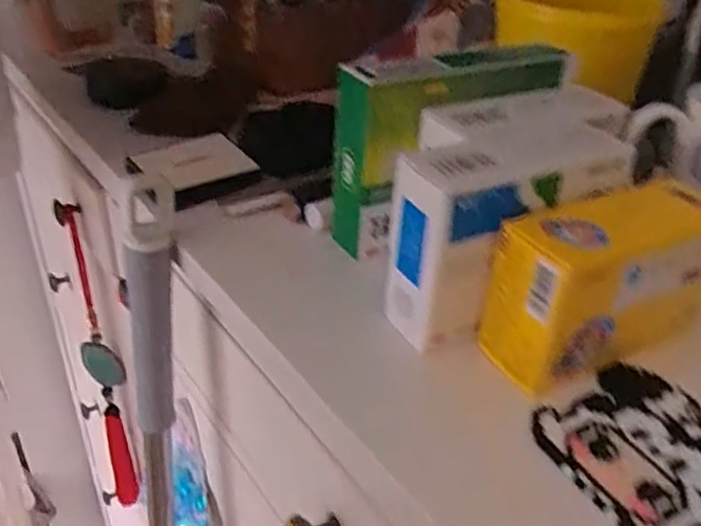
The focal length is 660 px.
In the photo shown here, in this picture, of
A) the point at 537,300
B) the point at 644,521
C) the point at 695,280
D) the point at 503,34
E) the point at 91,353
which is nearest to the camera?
the point at 644,521

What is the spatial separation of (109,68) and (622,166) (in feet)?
1.899

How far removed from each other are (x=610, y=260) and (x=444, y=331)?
9.2 cm

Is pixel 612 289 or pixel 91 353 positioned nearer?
pixel 612 289

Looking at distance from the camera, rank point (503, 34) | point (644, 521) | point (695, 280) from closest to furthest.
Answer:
point (644, 521) → point (695, 280) → point (503, 34)

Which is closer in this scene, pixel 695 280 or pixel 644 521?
pixel 644 521

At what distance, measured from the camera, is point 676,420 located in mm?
311

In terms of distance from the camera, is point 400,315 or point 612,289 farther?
point 400,315

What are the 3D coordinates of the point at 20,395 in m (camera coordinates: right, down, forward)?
(-0.624, 0.251, 1.245)

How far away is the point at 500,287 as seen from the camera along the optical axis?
0.323m

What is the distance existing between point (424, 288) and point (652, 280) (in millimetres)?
109

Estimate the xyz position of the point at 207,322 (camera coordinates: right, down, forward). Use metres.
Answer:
(-0.107, 0.045, 0.495)

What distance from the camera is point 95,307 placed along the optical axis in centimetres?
74.7

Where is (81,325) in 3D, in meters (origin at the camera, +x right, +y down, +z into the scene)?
(-0.417, 0.097, 1.021)

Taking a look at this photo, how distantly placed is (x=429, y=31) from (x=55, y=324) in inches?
30.28

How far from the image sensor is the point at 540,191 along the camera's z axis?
315 mm

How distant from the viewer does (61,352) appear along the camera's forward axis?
1.099 meters

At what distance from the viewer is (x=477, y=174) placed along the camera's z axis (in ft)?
0.996

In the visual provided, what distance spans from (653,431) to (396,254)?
14.6 cm

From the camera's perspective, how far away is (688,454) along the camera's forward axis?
293 millimetres

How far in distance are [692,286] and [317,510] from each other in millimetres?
258

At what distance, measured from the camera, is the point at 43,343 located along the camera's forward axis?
1107 mm

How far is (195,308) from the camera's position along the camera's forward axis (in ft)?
1.638
